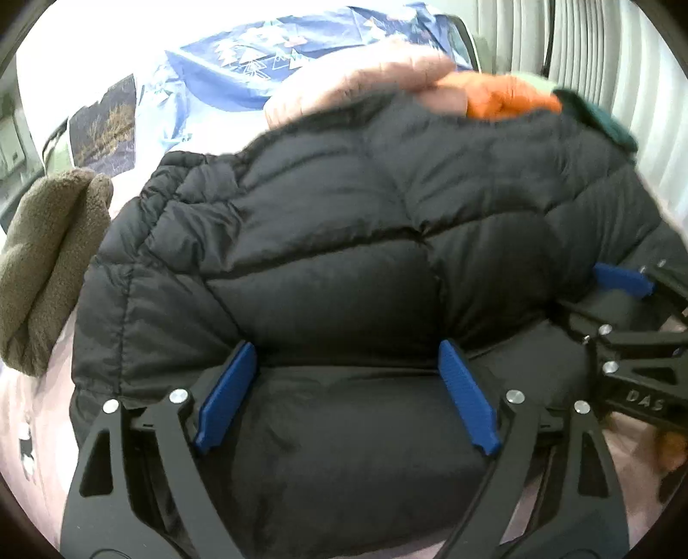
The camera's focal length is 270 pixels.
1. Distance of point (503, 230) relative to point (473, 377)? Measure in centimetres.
7.5
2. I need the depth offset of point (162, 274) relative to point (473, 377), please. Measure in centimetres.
2.9
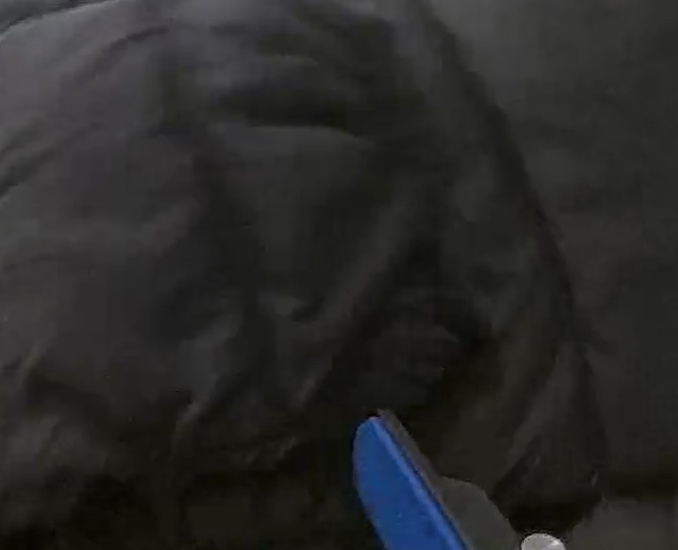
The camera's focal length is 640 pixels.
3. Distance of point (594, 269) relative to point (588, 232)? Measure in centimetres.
1.3
